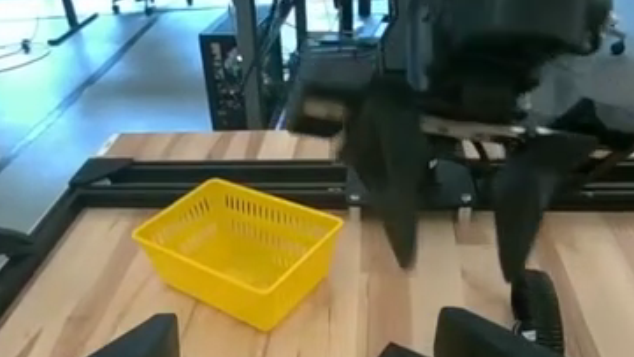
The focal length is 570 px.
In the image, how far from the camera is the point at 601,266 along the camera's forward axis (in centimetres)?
50.7

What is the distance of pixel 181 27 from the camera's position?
4428mm

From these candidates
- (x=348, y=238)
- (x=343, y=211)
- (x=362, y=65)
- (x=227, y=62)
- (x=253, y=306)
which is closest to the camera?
(x=362, y=65)

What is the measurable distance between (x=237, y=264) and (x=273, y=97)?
1.858 meters

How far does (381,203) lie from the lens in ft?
0.975

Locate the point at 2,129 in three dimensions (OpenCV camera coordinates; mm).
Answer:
(-1734, -276, 3013)

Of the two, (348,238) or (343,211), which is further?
(343,211)

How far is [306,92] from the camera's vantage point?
0.969 ft

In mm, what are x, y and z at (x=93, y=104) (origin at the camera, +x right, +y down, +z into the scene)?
(-1290, -426, 3223)

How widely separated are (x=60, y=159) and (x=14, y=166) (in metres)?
0.225

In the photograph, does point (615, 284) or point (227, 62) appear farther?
point (227, 62)

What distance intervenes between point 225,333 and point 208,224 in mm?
138

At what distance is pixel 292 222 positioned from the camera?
51.9cm

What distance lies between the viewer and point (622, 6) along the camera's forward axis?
150.17 inches

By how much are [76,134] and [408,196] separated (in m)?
2.924

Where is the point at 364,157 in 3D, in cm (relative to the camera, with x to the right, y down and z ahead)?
(2.4, -1.1, 30.8)

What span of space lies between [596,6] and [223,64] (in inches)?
90.30

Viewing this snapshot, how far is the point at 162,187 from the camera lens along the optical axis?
2.079 ft

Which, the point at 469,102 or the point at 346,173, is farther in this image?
the point at 346,173

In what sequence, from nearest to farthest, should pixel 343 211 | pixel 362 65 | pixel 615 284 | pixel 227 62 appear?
pixel 362 65, pixel 615 284, pixel 343 211, pixel 227 62

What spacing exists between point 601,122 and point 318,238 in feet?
0.860

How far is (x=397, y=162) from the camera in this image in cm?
28.5

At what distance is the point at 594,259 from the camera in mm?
514
